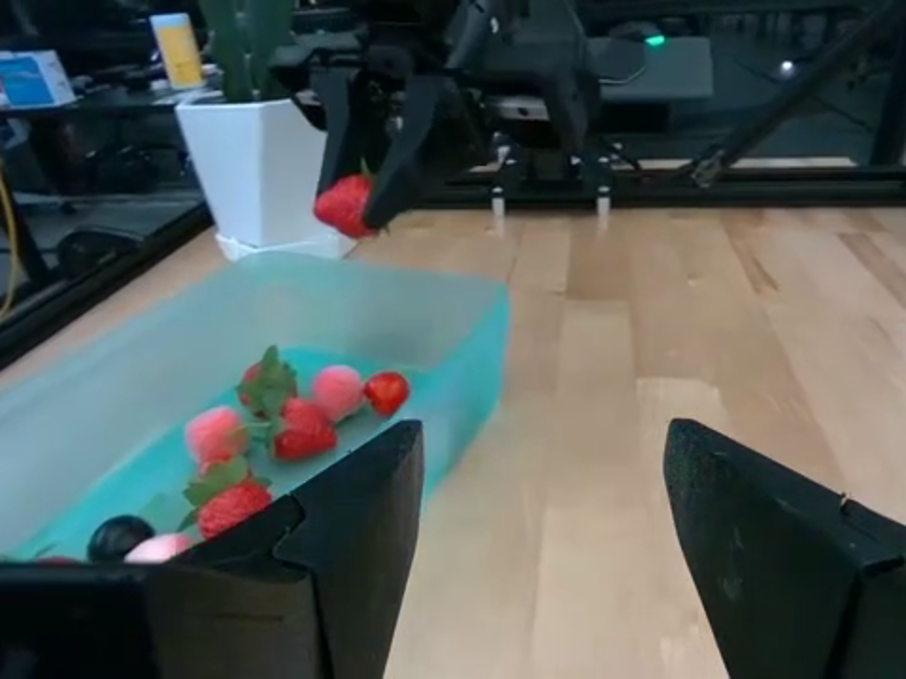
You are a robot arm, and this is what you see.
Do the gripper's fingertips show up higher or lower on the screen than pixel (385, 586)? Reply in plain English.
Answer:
In the picture, the gripper's fingertips appear higher than pixel (385, 586).
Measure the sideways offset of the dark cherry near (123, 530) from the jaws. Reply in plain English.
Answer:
With respect to the gripper tips, the lateral displacement of the dark cherry near (123, 530) is 170 millimeters left.
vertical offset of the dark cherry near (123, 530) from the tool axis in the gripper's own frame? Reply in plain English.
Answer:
On the wrist cam picture, the dark cherry near (123, 530) is away from where the fingers aim, vertically, by 109 millimeters down.
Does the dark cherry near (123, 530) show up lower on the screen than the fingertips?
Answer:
Yes.
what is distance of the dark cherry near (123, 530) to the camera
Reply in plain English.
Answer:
The scene depth at the dark cherry near (123, 530) is 262 millimeters.
